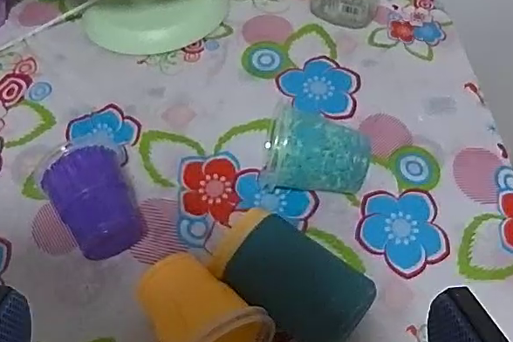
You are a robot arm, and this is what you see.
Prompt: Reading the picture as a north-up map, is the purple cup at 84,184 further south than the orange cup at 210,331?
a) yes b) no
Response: b

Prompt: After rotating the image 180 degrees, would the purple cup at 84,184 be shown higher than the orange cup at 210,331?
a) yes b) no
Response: b

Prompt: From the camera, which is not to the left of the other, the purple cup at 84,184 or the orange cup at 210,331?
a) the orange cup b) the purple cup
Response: a

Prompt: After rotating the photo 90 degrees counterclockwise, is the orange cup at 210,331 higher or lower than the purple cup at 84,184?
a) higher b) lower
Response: a

